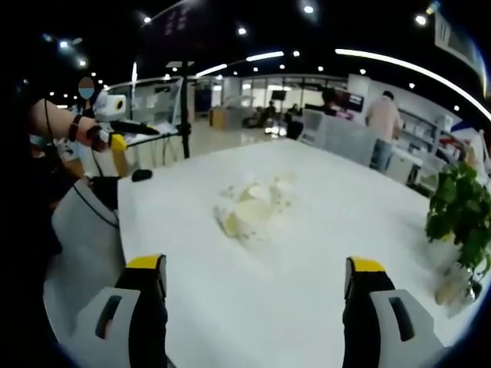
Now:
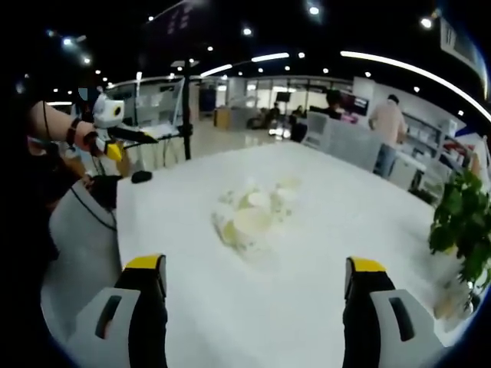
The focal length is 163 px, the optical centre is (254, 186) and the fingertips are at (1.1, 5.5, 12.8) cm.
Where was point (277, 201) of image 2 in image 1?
[277, 193]
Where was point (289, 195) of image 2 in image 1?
[288, 188]
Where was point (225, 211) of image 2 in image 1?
[227, 205]
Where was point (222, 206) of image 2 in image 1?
[224, 200]
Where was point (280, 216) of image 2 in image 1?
[280, 207]
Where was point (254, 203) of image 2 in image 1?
[254, 195]
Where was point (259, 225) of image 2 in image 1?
[260, 215]
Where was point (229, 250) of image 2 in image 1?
[231, 241]
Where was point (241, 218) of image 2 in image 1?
[243, 209]
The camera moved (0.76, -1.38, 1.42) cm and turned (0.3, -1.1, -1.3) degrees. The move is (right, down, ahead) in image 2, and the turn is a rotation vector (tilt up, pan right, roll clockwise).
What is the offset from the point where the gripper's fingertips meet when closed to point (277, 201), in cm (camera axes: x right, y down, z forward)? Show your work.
In image 1: (277, 193)
Lens distortion: small
Without the rotation = (277, 193) rotated by (-0.3, 1.1, 1.3) degrees = (280, 194)
Shift in y = 194 - 201 = -7 px, too small to triangulate
Depth by eye ≈ 38.1 cm
Right of the camera ≈ 5.5 cm
Down from the camera ≈ 3.4 cm
From the fingertips = (right, down, depth) - fingertips = (5.5, 3.4, 38.1) - (1.1, 5.5, 12.8) = (4.4, -2.1, 25.3) cm
Is that point where the fingertips would close? no
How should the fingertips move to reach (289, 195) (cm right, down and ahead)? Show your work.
In image 1: (288, 188)
Lens distortion: small
Without the rotation = (288, 188) rotated by (-0.3, 1.1, 1.3) degrees = (291, 190)
Shift in y = 190 - 195 = -5 px, too small to triangulate
Depth by eye ≈ 38.5 cm
Right of the camera ≈ 8.5 cm
Down from the camera ≈ 2.2 cm
From the fingertips = (right, down, depth) - fingertips = (8.5, 2.2, 38.5) - (1.1, 5.5, 12.8) = (7.4, -3.3, 25.7) cm
Is that point where the fingertips would close? no
